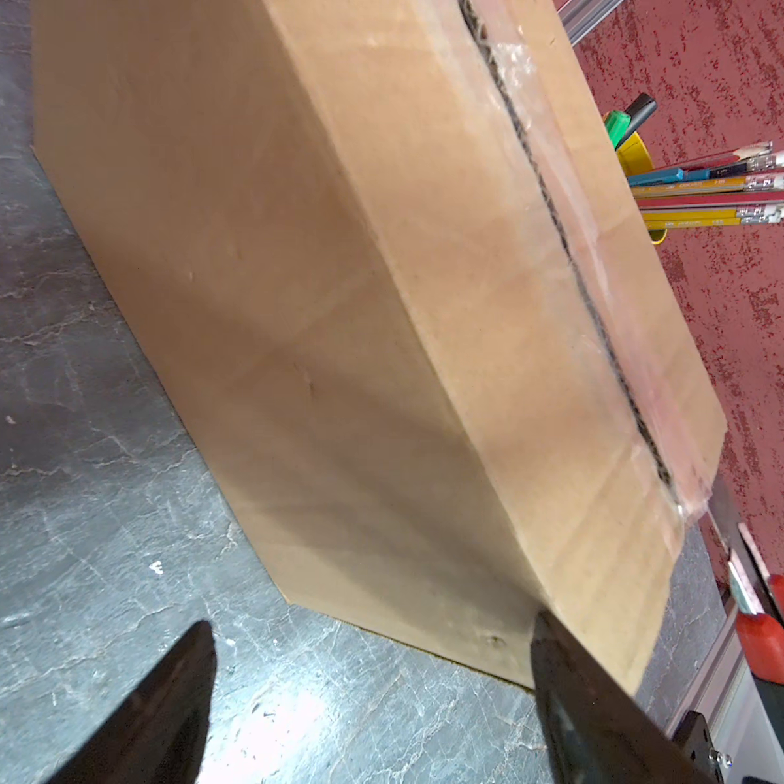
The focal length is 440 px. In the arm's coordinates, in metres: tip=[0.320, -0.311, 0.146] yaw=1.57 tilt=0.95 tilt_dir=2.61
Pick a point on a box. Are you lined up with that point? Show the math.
Box: at (337, 178)
Where the gripper would land if lowered vertically: (195, 590)
Offset right in the picture: about -0.030 m, after correcting for the viewing angle (in raw pixels, the point is right of the landing spot)
Offset up in the picture: about 0.073 m
Picture right, in the arm's axes = (cos(yaw), sin(yaw)) = (cos(1.57), sin(1.57)) = (0.001, 1.000)
Picture up, in the arm's axes = (-sin(yaw), cos(yaw)) = (-1.000, 0.001)
Move = offset right * picture right + offset up * picture up = -0.030 * (0.001, 1.000) + 0.073 * (-1.000, 0.001) = (-0.073, -0.030) m
New position = tip + move = (0.320, -0.311) + (-0.073, -0.030) = (0.247, -0.341) m
Distance to move = sqrt((-0.073)^2 + (-0.030)^2) = 0.079 m
Lined up (within 0.02 m)? 0.079 >= 0.02, so no
